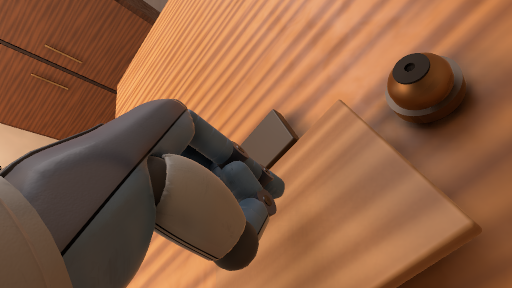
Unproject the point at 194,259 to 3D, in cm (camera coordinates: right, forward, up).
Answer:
(-7.1, 29.9, -13.3)

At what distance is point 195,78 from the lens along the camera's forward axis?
1.549 feet

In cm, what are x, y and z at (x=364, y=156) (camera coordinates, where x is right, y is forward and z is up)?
(6.2, 14.8, -0.7)

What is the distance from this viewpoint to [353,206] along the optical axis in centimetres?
13.7

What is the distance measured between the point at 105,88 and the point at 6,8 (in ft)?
2.76

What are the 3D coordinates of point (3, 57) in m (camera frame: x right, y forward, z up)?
(-2.023, 2.080, 0.693)

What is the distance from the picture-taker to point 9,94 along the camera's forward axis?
2.26 meters

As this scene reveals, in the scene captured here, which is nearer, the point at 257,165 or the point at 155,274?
the point at 257,165

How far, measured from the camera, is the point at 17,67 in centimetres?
215.4

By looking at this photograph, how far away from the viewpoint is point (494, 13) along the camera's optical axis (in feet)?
0.55

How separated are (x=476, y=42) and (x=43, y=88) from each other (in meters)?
3.00

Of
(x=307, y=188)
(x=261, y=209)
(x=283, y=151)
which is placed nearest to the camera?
(x=261, y=209)

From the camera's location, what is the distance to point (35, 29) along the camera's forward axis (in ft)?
6.68

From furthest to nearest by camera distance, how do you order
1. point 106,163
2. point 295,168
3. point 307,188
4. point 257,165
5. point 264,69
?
point 264,69 → point 295,168 → point 307,188 → point 257,165 → point 106,163

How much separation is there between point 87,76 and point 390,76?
280.7 centimetres

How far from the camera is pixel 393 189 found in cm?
12.5

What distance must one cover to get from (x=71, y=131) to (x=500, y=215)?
10.616ft

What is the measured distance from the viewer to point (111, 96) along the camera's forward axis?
257.2cm

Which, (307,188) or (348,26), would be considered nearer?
(307,188)

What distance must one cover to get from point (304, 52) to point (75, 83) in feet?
9.01

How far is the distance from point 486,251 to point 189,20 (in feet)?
2.13

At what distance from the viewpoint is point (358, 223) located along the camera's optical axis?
130mm

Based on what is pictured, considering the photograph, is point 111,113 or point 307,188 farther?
point 111,113
